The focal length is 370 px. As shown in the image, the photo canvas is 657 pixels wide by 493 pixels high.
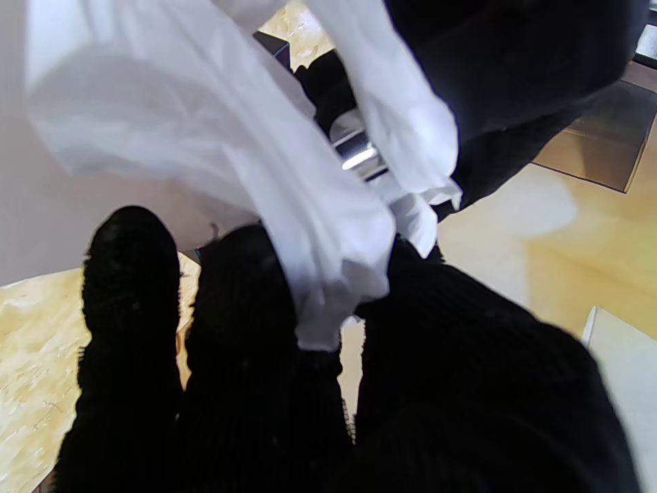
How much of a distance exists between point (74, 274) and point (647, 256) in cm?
66.6

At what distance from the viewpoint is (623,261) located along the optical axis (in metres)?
0.513

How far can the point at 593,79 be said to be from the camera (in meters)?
0.087

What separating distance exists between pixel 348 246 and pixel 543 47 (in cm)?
5.9

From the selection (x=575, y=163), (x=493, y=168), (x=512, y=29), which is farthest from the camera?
(x=575, y=163)

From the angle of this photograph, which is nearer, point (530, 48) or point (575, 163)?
point (530, 48)

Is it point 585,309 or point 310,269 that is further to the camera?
point 585,309

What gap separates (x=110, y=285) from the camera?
0.264 ft

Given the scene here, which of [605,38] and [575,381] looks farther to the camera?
[605,38]

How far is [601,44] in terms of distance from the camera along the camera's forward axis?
8.2cm

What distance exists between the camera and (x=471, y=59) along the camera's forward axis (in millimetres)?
82

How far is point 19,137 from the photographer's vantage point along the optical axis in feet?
0.616

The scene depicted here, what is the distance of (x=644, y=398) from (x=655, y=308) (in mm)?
119

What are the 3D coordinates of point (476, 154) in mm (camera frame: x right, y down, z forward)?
(49, -31, 126)

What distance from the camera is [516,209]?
568 millimetres

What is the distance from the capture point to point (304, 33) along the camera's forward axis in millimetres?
378

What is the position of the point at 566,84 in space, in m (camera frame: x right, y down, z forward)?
(0.053, -0.036, 0.085)

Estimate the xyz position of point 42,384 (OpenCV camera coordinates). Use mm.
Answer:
(-240, 116, 304)

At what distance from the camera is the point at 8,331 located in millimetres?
253

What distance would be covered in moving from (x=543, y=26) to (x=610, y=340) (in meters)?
0.511

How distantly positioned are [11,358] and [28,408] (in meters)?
0.068

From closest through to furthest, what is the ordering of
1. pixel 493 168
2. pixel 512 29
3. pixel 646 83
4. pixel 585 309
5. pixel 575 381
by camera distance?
pixel 575 381, pixel 512 29, pixel 493 168, pixel 585 309, pixel 646 83

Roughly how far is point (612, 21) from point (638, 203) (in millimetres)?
610
